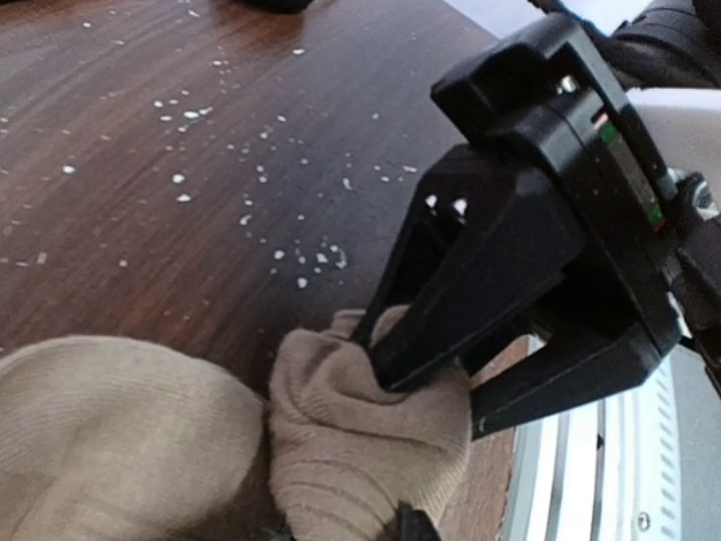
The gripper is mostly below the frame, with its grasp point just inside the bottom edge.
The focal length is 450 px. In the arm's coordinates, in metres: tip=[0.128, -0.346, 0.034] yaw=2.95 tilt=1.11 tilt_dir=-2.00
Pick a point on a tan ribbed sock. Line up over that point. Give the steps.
Tan ribbed sock: pixel (359, 450)
Where the gripper would land: (351, 529)
Offset right in the picture ≈ -0.003 m
Offset up in the picture ≈ 0.016 m
Picture right, in the arm's axes = (cos(yaw), sin(yaw)) = (cos(2.95), sin(2.95)) = (-0.982, 0.190)
Picture up, in the arm's axes = (-sin(yaw), cos(yaw)) = (-0.190, -0.982)
Move = offset right × picture right + offset up × picture up = -0.003 × (-0.982, 0.190) + 0.016 × (-0.190, -0.982) = (0.000, -0.016) m
Goal = tip + move = (0.128, -0.346) + (0.000, -0.016) = (0.128, -0.362) m
Distance to move = √(0.000² + (-0.016)²) = 0.016 m
Lined up before the move (within 0.02 m)? 0.016 < 0.02, so yes
